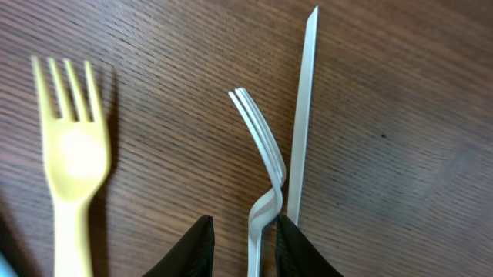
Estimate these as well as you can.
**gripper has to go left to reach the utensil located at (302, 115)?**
no

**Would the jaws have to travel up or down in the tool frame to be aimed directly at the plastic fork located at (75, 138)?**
up

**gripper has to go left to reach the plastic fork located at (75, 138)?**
yes

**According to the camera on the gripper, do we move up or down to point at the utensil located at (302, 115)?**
up

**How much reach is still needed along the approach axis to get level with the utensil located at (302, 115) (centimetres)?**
around 3.4 centimeters

